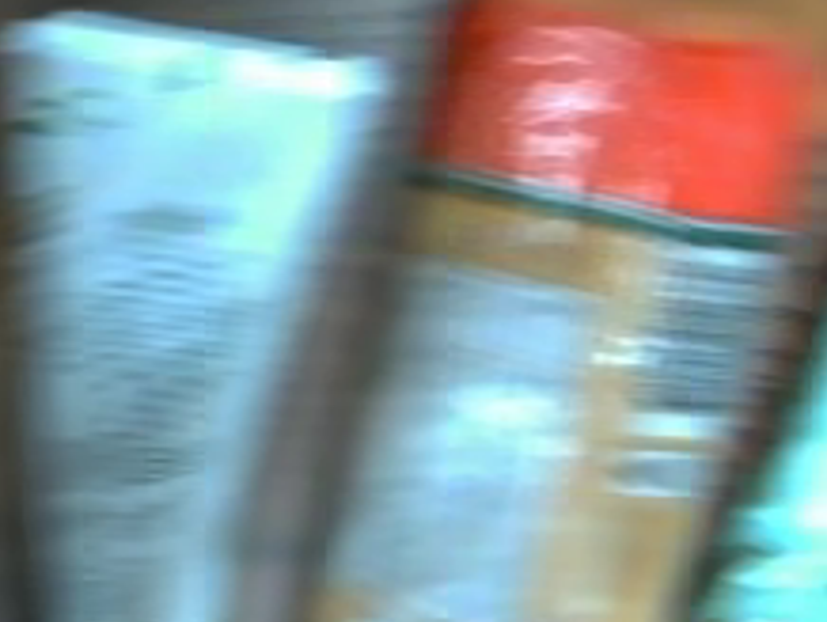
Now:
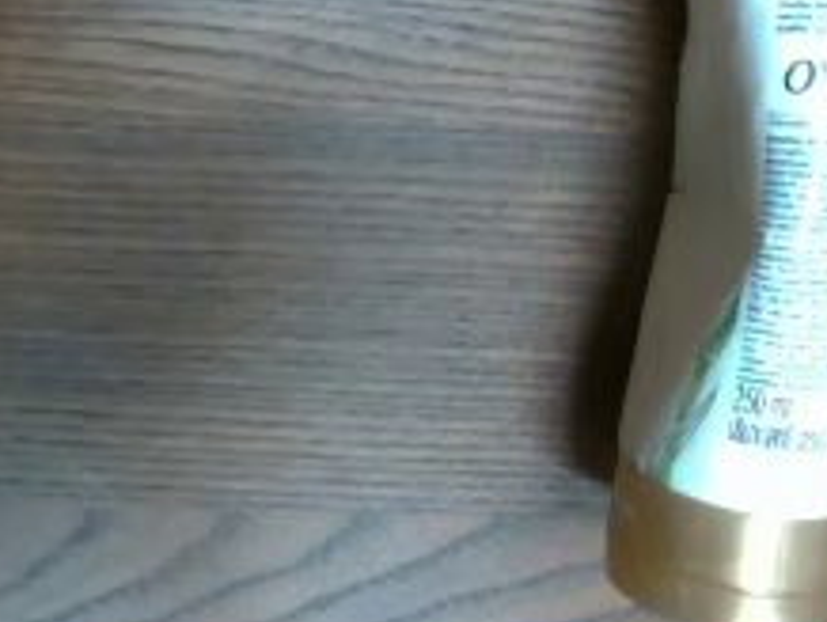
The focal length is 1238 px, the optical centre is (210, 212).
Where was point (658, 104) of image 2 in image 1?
hidden
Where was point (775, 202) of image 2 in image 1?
out of view
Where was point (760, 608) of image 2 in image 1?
out of view
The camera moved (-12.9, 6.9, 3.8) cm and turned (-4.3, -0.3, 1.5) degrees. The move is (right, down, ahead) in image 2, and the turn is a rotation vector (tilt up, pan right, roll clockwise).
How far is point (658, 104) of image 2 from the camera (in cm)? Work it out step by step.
Match in image 1: hidden, so can't triangulate
Depth by eye ≈ 26.7 cm
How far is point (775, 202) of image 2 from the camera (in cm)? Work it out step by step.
Match in image 1: out of view, so can't triangulate
Depth by eye ≈ 22.0 cm
